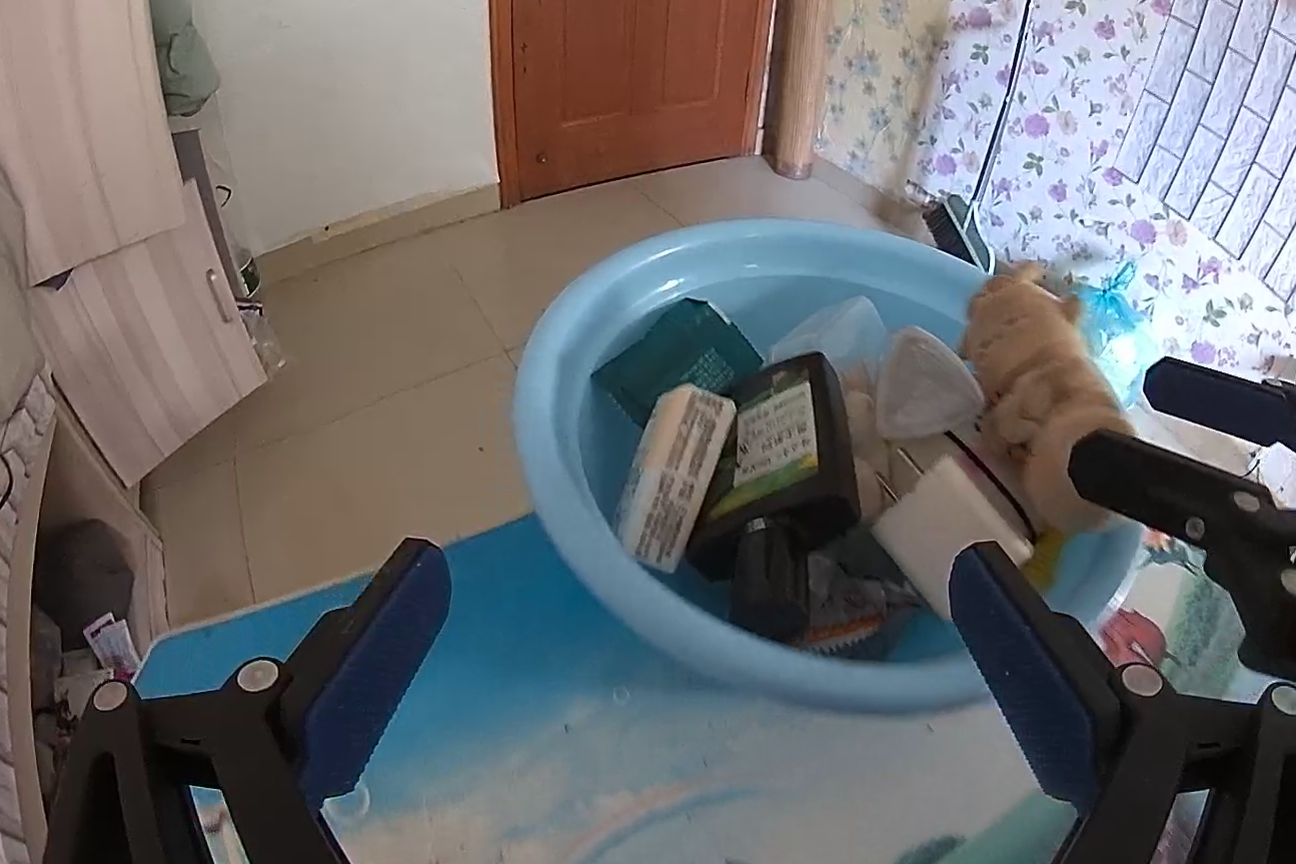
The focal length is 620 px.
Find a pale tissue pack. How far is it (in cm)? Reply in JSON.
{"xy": [673, 476], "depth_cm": 20.7}
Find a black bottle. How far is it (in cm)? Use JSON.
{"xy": [785, 451], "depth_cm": 21.1}
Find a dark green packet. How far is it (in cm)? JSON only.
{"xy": [673, 360], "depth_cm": 28.1}
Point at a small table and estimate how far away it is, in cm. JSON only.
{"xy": [592, 780], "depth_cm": 19.1}
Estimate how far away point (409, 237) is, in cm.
150.1
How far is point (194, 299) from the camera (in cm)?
71.3
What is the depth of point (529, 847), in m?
0.17
